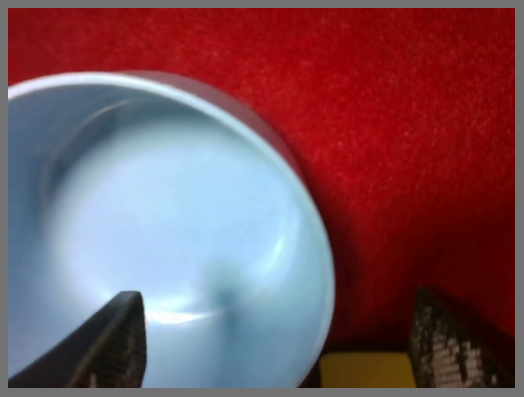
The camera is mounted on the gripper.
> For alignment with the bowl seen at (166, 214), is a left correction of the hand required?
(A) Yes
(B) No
A
